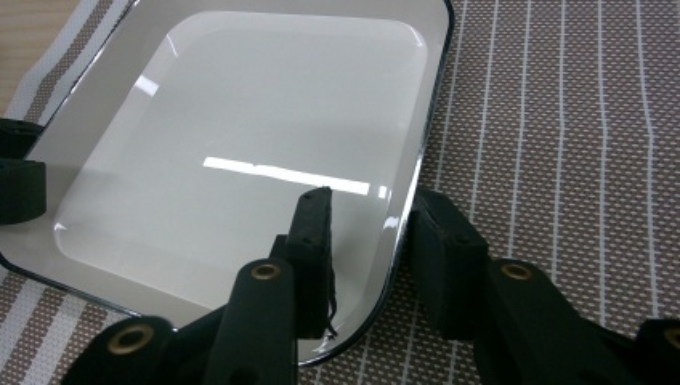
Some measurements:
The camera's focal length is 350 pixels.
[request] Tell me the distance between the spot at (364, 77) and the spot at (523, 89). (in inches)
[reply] 2.4 in or so.
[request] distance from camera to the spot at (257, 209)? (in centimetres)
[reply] I'd say 11.8 cm.
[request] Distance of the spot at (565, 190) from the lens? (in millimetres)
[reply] It's 115 mm away.
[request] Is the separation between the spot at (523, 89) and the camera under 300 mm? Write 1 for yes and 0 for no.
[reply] 1
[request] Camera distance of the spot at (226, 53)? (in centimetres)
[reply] Roughly 16.7 cm.
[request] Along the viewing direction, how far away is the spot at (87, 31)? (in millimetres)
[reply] Somewhere near 200 mm.
